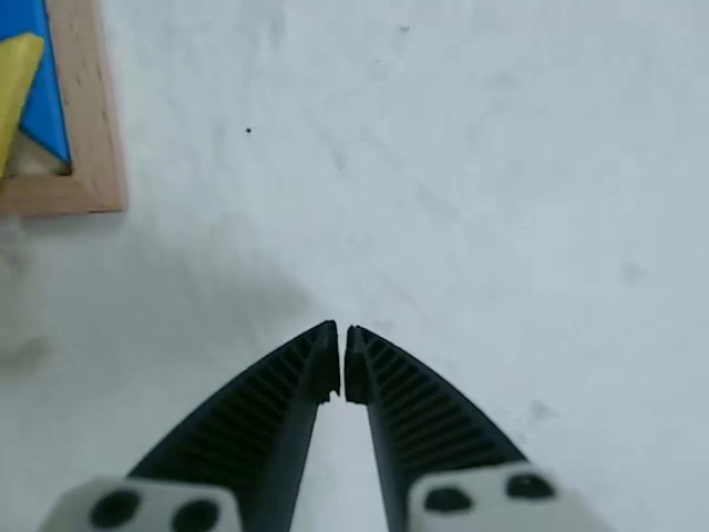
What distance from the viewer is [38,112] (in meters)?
0.119

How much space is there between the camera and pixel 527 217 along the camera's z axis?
15.0 cm

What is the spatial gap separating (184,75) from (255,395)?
0.267 feet

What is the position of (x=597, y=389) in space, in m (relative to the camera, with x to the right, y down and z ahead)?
(0.082, 0.044, 0.167)

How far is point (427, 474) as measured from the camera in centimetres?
8.1

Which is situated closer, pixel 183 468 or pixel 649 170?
pixel 183 468

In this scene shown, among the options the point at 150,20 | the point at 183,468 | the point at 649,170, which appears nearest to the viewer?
the point at 183,468

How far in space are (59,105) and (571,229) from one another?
14.3 centimetres

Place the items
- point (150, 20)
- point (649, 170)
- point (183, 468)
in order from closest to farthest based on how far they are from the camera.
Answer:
point (183, 468), point (150, 20), point (649, 170)

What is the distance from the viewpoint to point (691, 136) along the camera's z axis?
0.155 metres

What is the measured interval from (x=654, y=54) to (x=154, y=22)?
14.0 cm

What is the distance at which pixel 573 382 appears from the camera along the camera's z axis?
0.540ft

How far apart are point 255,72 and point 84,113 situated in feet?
0.138

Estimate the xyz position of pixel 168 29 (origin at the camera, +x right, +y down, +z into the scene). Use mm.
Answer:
(-45, -57, 125)

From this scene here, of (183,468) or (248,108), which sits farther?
(248,108)

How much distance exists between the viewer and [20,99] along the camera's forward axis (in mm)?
115

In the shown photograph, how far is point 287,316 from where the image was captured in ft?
0.476

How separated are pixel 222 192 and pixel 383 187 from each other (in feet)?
0.145

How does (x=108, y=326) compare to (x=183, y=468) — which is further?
(x=108, y=326)

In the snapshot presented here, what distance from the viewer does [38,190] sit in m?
0.124

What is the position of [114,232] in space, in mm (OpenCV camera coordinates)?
(-63, -7, 135)

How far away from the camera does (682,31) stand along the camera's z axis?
14.8 centimetres

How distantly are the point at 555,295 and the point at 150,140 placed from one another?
126 mm
